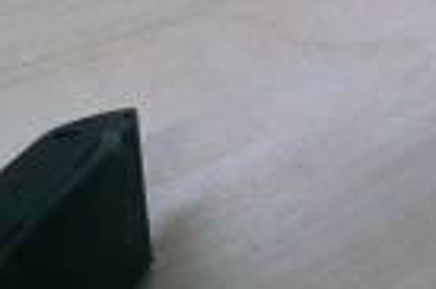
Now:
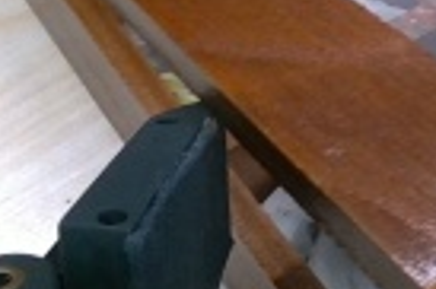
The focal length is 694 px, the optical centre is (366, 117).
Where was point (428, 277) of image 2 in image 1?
moved
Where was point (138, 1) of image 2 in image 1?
moved
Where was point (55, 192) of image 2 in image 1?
out of view
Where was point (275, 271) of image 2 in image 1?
moved
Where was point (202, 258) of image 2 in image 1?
on the gripper
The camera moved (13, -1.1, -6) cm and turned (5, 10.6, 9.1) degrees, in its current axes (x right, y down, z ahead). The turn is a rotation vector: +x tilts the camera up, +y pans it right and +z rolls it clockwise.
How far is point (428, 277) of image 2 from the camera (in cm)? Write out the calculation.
Match in image 1: it moved, so can't triangulate
Estimated depth ≈ 6.7 cm
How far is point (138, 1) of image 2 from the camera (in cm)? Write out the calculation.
Match in image 1: it moved, so can't triangulate
Estimated depth ≈ 10.1 cm
